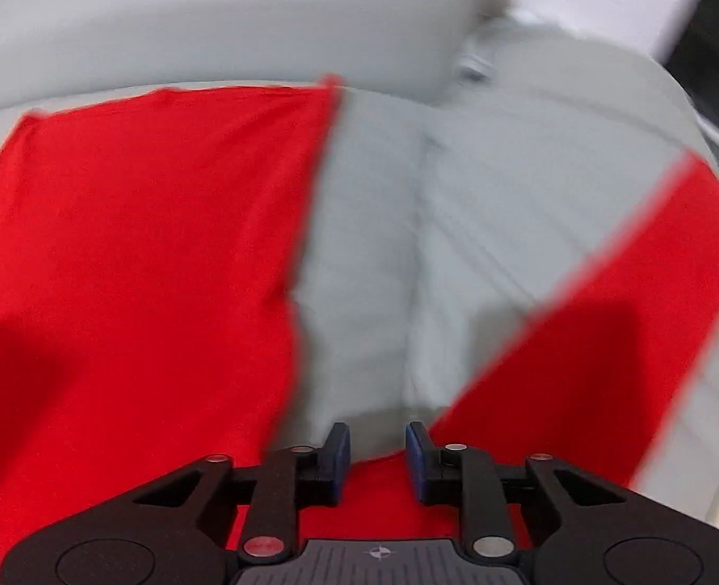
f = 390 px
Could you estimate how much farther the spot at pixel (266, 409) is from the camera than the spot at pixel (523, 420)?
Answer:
around 1.3 inches
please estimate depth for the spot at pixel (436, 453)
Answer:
around 3.9 inches
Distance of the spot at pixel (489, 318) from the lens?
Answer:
around 8.3 inches
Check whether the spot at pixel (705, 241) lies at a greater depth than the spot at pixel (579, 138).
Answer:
no
